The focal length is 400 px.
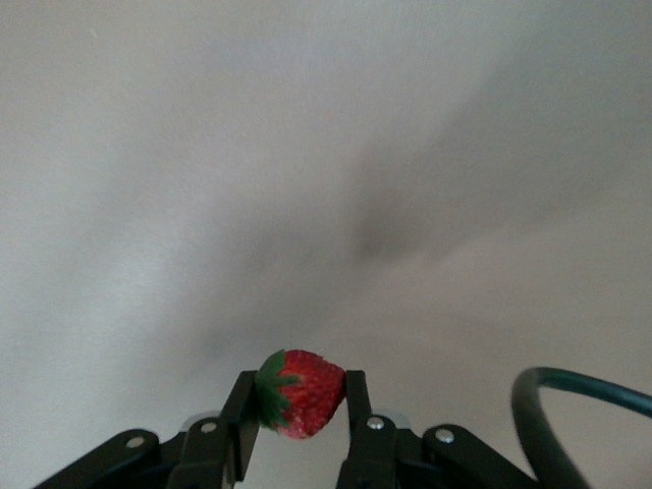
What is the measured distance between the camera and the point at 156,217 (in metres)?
0.247

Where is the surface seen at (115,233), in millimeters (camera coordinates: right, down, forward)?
(-137, -8, 252)

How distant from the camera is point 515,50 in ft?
0.655

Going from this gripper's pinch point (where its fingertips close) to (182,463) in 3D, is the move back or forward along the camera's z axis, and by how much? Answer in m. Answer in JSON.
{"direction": "back", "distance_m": 0.069}

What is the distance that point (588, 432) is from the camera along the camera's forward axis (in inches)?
11.36

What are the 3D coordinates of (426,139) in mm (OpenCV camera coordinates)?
(54, -60, 219)

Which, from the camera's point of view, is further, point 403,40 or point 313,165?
point 313,165

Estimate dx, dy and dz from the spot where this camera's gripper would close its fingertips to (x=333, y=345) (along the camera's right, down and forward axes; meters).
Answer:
(0.014, 0.010, 0.111)

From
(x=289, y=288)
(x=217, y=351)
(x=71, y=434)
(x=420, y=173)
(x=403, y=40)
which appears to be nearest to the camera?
(x=403, y=40)

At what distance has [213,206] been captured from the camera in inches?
9.52

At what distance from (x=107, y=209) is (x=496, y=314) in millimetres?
259

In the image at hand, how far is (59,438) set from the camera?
32.7 cm

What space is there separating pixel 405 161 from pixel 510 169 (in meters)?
0.059

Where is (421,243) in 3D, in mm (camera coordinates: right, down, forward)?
(57, -1, 243)

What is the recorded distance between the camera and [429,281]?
25.2cm

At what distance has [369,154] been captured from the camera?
0.736ft

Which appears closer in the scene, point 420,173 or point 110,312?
point 420,173

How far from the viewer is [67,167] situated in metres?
0.237

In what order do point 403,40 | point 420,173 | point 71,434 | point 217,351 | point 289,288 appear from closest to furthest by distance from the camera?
1. point 403,40
2. point 420,173
3. point 289,288
4. point 217,351
5. point 71,434

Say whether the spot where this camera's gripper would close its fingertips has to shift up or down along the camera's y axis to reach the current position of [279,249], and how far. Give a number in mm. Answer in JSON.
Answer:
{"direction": "up", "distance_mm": 58}

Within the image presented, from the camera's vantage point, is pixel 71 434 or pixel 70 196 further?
pixel 71 434

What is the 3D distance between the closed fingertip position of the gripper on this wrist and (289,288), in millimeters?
103

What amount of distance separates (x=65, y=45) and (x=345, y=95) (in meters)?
0.154

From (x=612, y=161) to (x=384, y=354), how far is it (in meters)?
0.180

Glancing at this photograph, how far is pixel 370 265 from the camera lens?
0.821ft

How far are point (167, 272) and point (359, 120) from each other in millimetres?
157

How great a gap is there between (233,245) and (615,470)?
333 millimetres
